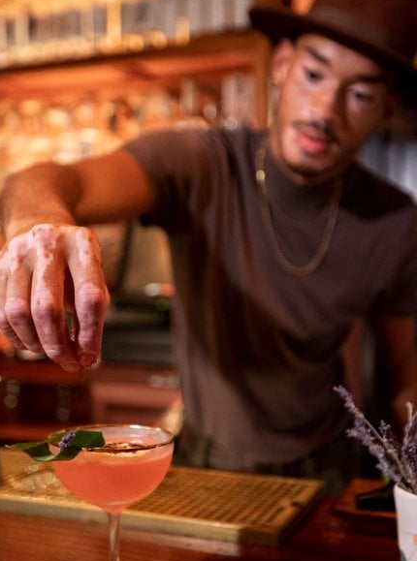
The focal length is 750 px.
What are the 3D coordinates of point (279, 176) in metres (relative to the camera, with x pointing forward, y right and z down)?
(1.77, 0.17, -0.24)

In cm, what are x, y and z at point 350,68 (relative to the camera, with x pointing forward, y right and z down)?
(160, 30, -45)

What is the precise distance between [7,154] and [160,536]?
2.84 m

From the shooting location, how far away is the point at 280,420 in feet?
5.63

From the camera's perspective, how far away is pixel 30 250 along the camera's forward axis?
824 millimetres

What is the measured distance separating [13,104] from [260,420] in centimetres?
251

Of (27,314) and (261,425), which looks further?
(261,425)

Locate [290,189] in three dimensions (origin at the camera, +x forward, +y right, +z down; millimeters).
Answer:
(1769, 193, -215)

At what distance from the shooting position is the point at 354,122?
1.63 m

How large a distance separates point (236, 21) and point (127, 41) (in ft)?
1.74

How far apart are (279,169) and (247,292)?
309 millimetres

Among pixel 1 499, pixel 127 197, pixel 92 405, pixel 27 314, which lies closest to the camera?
pixel 27 314

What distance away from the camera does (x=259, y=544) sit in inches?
40.9

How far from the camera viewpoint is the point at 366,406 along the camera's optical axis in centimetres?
296

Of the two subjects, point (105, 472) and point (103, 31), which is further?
point (103, 31)

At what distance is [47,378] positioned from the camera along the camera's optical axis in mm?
3024

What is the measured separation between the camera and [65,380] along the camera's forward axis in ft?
9.93

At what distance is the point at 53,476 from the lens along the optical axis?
4.17 feet

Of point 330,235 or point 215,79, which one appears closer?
point 330,235

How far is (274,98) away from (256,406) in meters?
0.80

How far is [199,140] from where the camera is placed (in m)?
1.74

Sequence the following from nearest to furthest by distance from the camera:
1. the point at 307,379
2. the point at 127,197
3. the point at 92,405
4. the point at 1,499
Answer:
the point at 1,499 → the point at 127,197 → the point at 307,379 → the point at 92,405

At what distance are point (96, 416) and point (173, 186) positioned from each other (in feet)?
4.98
